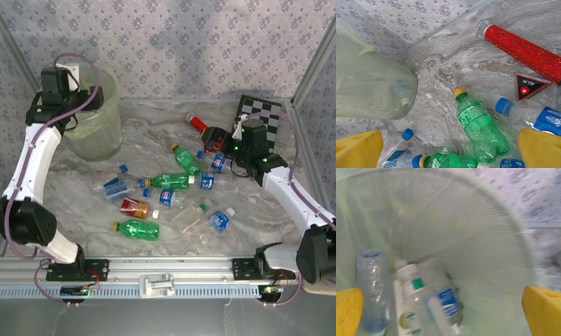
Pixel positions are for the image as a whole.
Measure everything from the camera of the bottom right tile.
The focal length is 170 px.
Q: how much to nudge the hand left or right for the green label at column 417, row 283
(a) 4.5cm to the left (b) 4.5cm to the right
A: (a)
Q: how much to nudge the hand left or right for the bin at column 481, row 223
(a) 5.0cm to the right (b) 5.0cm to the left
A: (a)
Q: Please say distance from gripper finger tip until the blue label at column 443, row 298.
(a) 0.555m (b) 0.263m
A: (b)
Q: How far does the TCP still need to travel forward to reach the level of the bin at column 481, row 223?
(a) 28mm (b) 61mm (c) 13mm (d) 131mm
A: (d)
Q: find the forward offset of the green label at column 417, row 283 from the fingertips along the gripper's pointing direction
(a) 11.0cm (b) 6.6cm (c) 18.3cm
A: (c)
